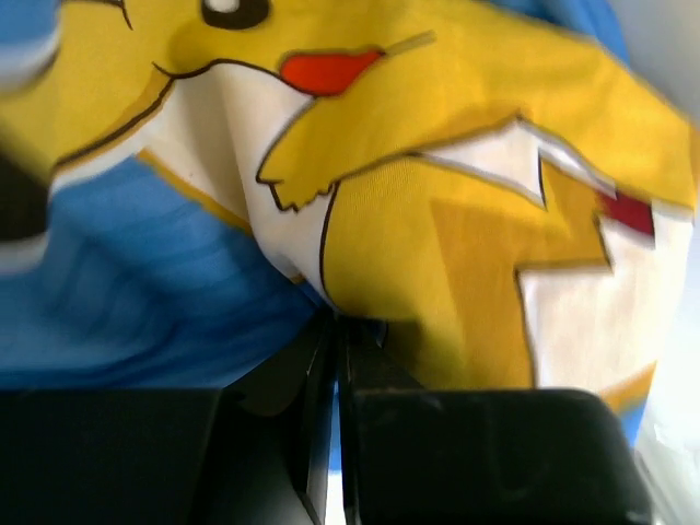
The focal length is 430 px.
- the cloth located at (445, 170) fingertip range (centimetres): 6.2
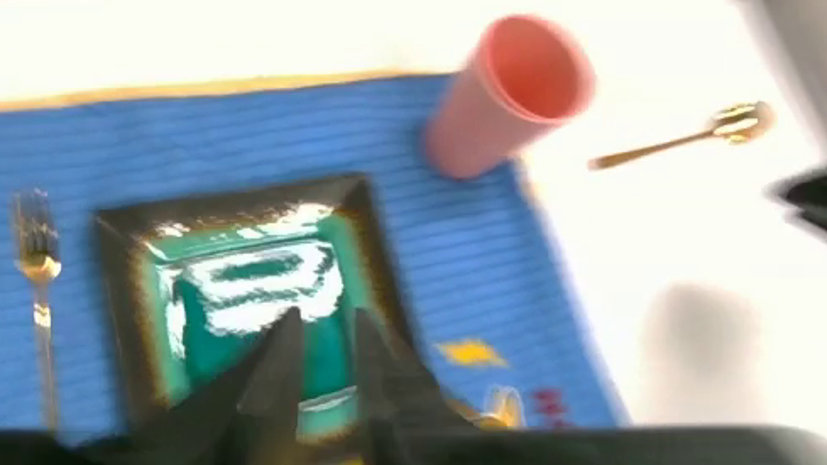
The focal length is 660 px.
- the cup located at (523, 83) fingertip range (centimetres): 40.5
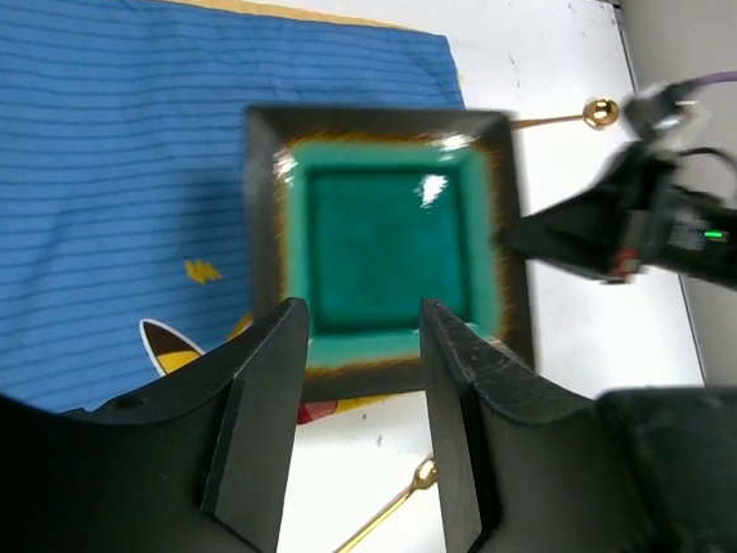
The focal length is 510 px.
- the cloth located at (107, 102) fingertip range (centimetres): 33.8
